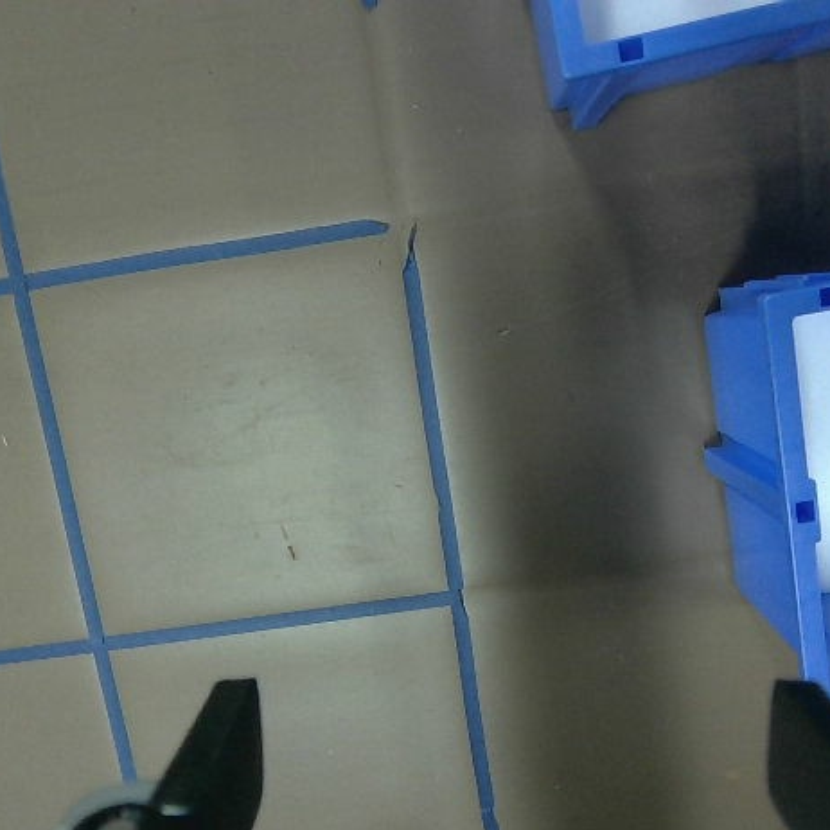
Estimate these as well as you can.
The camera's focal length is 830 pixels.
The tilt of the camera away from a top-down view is 9 degrees.
